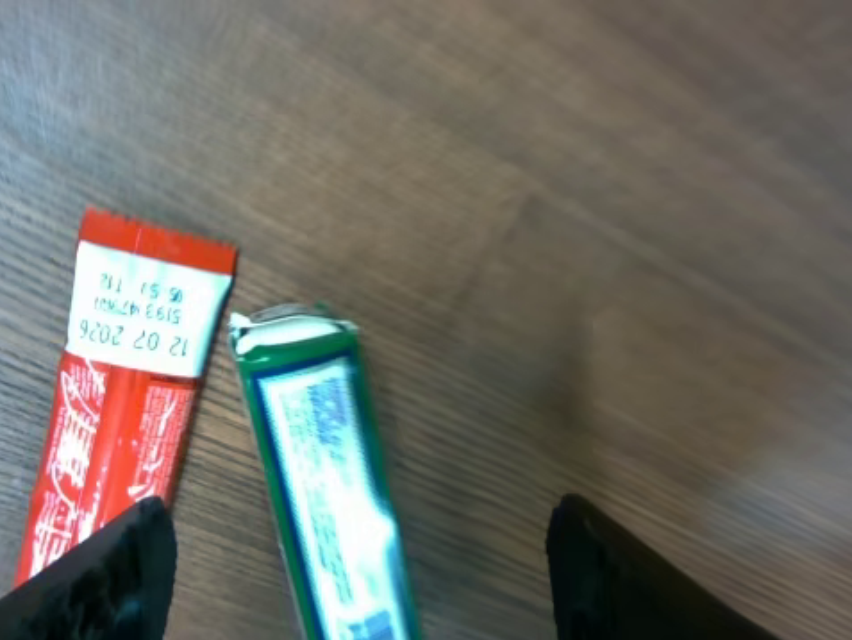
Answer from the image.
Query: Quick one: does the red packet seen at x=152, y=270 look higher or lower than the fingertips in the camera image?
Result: higher
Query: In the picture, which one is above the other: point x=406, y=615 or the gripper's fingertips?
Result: the gripper's fingertips
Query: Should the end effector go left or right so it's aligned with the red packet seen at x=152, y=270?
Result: left
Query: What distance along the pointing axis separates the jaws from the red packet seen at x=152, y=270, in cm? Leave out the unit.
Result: 5.2
